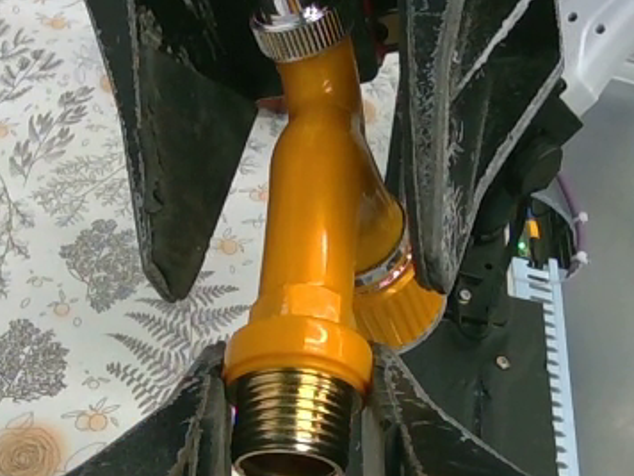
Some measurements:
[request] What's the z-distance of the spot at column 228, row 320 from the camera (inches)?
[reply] 18.1 in
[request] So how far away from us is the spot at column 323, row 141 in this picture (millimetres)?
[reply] 148 mm
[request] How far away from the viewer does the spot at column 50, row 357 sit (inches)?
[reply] 16.4 in
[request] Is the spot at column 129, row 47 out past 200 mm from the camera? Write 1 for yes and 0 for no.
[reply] 0
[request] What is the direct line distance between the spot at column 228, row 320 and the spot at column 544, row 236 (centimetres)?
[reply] 27.1 cm
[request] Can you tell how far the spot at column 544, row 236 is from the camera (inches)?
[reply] 22.3 in
